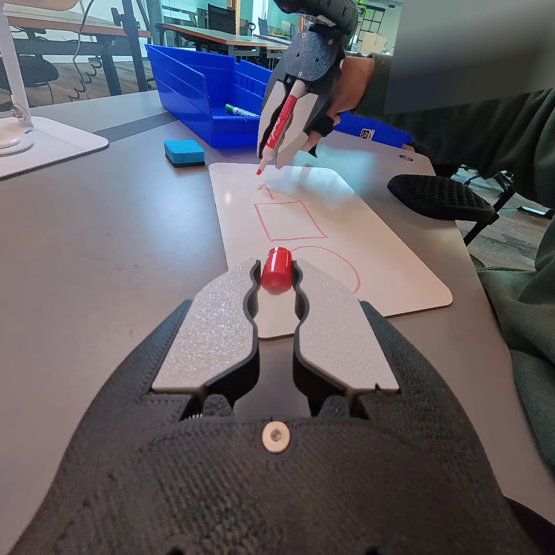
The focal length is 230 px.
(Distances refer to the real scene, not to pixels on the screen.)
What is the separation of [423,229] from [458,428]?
13.84 inches

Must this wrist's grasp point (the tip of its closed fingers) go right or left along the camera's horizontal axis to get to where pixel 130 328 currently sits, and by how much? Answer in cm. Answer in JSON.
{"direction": "left", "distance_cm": 10.7}

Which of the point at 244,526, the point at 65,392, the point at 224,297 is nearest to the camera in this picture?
the point at 244,526

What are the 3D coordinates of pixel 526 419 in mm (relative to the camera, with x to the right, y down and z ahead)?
(183, 104, 171)

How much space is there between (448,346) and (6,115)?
2.278 feet

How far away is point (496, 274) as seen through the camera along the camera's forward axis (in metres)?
0.29

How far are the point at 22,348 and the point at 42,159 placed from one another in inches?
11.05

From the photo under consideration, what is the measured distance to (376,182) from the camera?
43.9 cm

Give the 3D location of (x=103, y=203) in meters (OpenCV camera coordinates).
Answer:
(-0.198, -0.083, 0.264)

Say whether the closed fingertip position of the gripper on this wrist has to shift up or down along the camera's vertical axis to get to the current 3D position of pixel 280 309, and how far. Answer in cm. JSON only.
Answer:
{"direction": "down", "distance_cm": 3.6}

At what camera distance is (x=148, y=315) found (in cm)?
18.0

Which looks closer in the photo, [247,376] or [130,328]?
[247,376]

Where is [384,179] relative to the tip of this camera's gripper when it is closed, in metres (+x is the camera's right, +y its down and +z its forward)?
(0.208, -0.181, 0.308)

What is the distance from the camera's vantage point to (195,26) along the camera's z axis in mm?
4425

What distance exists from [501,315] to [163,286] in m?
0.32

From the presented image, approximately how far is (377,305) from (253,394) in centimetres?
14.1

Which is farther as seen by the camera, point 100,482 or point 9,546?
point 9,546

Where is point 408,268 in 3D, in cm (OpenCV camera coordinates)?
(15.2, -1.1, 27.1)

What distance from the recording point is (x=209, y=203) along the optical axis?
30.0cm

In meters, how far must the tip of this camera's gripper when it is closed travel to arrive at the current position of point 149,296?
0.12

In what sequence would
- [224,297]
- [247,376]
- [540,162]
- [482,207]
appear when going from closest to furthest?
[247,376] → [224,297] → [540,162] → [482,207]

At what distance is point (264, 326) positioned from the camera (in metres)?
0.19

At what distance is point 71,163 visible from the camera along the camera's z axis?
0.31 m

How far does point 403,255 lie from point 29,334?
0.35 meters

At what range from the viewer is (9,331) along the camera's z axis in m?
0.15

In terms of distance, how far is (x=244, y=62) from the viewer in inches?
21.79

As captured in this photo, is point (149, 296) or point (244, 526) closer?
point (244, 526)
